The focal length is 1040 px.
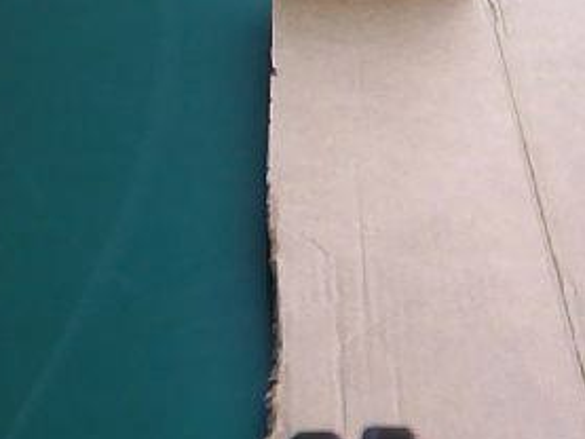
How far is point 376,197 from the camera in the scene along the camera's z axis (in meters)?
0.368

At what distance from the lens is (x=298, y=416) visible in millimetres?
301

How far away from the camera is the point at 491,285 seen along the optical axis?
0.339 meters

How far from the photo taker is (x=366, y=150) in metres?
0.387

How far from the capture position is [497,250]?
35.0cm

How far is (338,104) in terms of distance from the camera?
407 millimetres

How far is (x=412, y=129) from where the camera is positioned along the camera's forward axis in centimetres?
39.6
